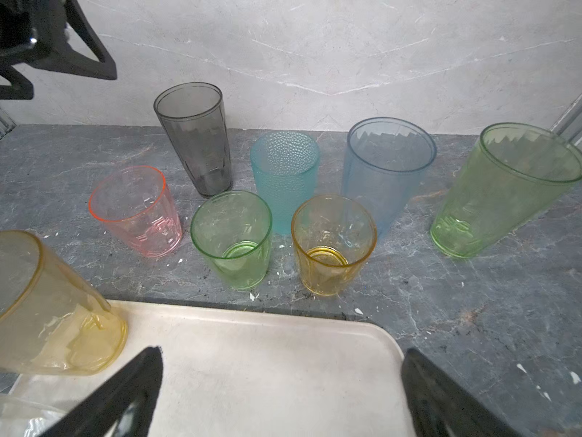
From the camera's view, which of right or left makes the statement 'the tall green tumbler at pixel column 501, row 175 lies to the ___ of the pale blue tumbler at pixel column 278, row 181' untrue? Left
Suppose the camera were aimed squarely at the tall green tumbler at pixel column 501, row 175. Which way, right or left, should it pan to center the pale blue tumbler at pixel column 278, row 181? Left
